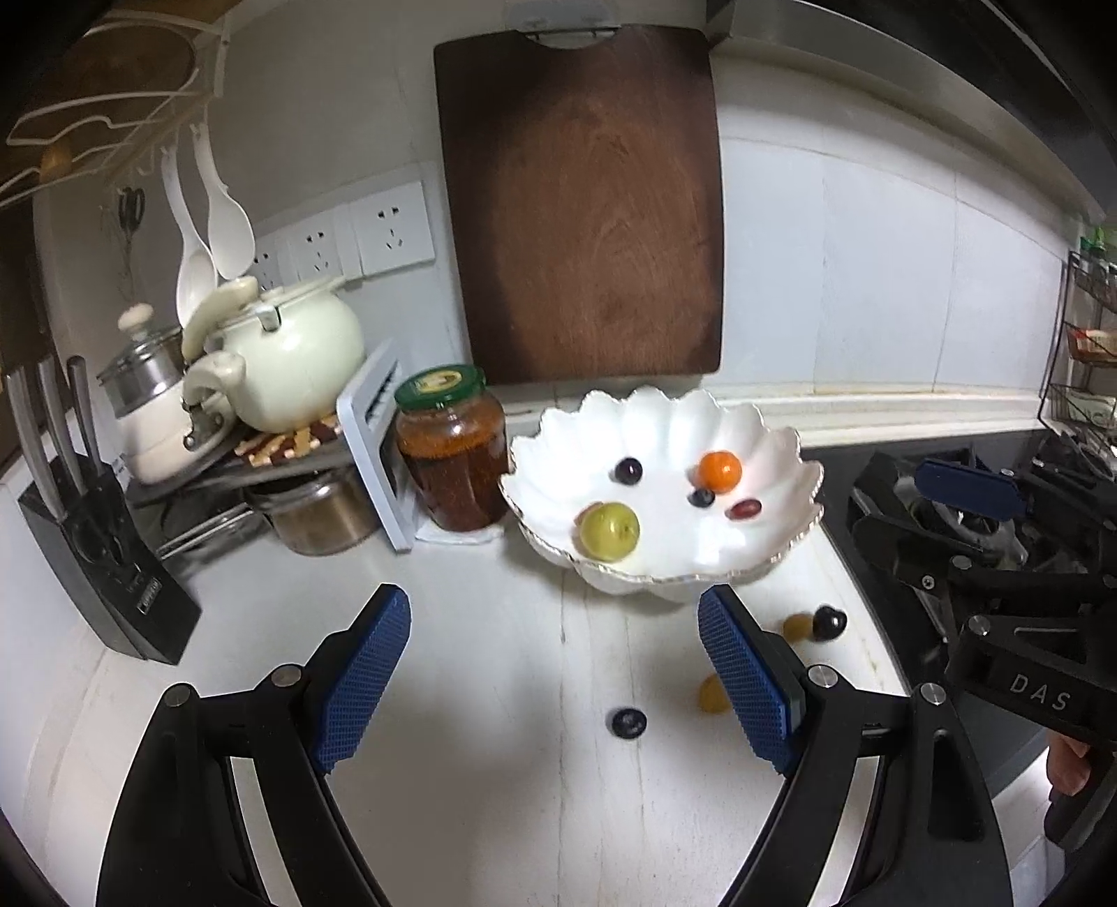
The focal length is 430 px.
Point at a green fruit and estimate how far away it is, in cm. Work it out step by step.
Location: (611, 527)
Opposite edges: (579, 536), (638, 528)
Size in the image = √((638 − 579)² + (536 − 528)²) = 60 px
Physical size ≈ 4.9 cm
Depth = focal length × physical size / size in the image = 430 × 4.9 / 60 = 35.1 cm
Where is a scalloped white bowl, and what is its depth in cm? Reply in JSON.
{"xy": [688, 549], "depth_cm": 35.5}
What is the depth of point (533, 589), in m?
0.351
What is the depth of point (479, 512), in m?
0.401
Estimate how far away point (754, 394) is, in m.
0.492
